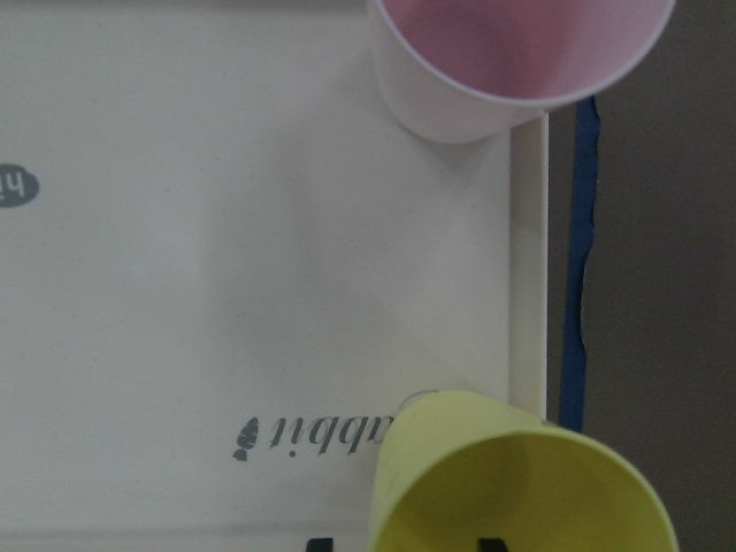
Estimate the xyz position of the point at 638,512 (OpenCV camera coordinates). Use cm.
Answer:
(7.0, 6.0, 13.8)

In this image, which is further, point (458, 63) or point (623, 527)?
point (458, 63)

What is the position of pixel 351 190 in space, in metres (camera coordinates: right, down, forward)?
(-0.007, -0.034, 0.206)

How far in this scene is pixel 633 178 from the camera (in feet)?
0.700

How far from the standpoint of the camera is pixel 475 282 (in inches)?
8.24

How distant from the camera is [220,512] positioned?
0.675 ft

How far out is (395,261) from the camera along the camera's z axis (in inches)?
8.17

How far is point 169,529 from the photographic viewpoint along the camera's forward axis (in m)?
0.205

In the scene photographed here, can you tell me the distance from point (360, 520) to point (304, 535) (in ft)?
0.074

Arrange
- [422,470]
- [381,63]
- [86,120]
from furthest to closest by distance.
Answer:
[86,120] > [381,63] > [422,470]

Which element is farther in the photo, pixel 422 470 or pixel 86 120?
pixel 86 120

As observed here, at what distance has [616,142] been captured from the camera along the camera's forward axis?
213 millimetres

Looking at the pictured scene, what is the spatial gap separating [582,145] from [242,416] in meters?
0.171

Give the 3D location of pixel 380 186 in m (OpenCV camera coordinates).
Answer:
(0.004, -0.036, 0.206)

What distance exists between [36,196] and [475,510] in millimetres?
204

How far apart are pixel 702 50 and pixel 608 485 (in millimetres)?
177

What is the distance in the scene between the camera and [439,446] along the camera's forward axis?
5.47 inches

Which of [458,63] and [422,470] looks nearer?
[422,470]

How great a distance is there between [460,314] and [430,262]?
2.3cm

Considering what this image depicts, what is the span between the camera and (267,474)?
0.207 m

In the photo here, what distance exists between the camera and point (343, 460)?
0.683ft

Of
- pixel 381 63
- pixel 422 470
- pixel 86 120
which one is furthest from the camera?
pixel 86 120

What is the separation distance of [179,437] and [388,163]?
132mm
